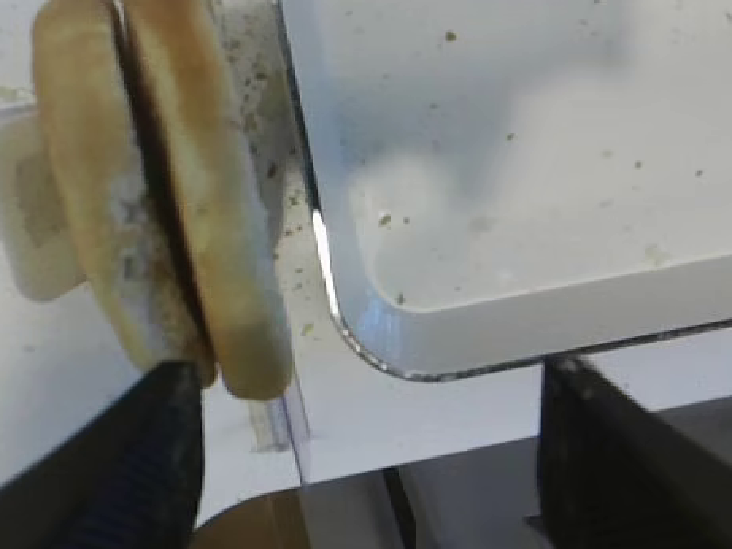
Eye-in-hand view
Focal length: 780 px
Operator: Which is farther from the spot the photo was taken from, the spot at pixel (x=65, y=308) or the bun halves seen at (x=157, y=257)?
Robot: spot at pixel (x=65, y=308)
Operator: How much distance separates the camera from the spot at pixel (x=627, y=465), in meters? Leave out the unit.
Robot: 0.088
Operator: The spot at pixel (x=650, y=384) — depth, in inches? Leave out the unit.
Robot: 10.0
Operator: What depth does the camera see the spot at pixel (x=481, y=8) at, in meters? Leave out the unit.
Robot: 0.207
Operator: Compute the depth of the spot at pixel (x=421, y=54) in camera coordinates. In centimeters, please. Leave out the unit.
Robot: 21.0
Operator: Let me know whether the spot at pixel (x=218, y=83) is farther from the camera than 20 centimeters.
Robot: No.
